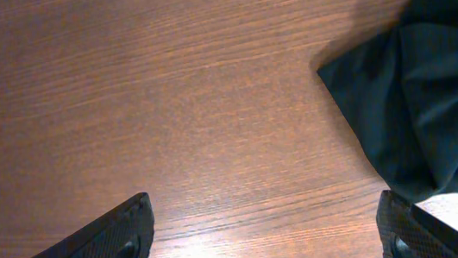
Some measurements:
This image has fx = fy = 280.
### Advance the TCP 200 mm along its approach direction: would it remain short of the black fabric near <436, 86>? Reply YES or NO.
NO.

### How much left-right adjustment before the fingers are lined up with the black fabric near <436, 86> in millimeters? No need to be exact.
Just about 134 mm right.

